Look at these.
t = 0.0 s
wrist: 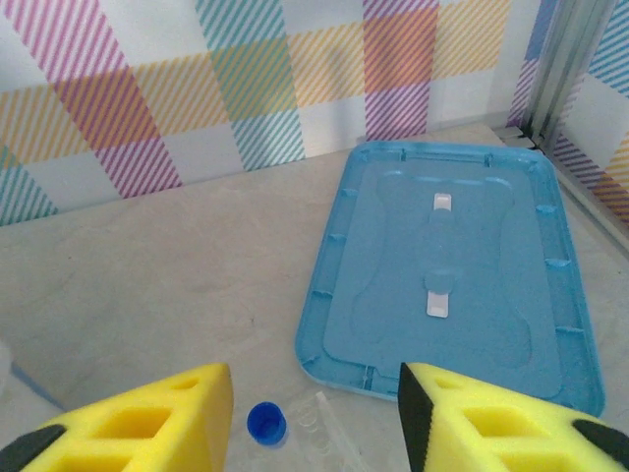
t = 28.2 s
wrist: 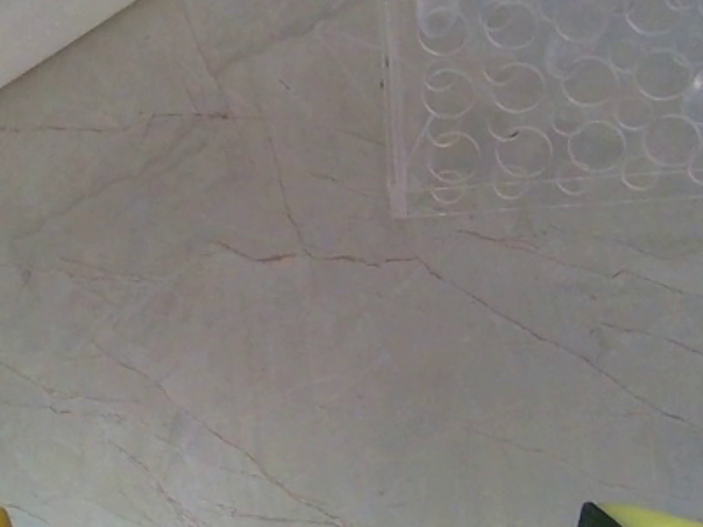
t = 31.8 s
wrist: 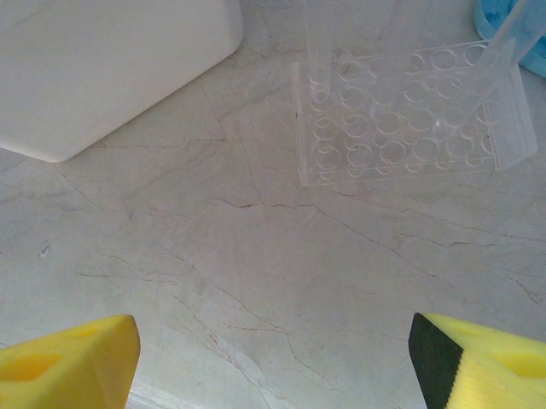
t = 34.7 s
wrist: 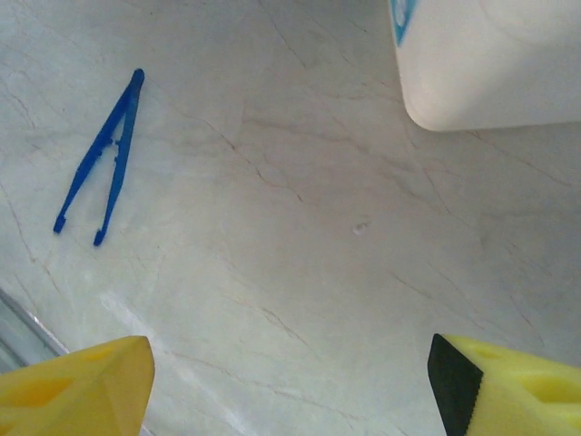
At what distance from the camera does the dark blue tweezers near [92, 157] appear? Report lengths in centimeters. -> About 21.1 cm.
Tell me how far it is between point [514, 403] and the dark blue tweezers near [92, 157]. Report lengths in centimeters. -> About 22.6 cm.
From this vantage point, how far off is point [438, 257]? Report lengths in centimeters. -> About 20.6 cm.
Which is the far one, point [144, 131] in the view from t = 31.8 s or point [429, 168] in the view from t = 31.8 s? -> Point [144, 131] in the view from t = 31.8 s.
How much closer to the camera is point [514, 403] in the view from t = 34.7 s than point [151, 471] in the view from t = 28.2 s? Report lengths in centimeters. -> 15.5 cm.
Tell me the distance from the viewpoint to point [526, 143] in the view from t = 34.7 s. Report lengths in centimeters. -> About 21.4 cm.
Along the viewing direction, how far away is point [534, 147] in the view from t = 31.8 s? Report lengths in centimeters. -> About 19.7 cm.
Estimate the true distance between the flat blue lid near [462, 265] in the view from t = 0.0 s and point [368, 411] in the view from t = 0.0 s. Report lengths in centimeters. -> About 17.2 cm.
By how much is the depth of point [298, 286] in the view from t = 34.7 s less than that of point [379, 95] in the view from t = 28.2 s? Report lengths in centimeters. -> 3.1 cm.
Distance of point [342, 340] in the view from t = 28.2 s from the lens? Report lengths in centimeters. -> About 21.9 cm.
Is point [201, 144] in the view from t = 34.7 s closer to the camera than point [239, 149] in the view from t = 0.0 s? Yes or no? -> Yes.
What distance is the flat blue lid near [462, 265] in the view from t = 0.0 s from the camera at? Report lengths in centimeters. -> About 38.7 cm.
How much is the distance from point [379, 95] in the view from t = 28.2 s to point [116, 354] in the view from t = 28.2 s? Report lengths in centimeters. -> About 12.4 cm.
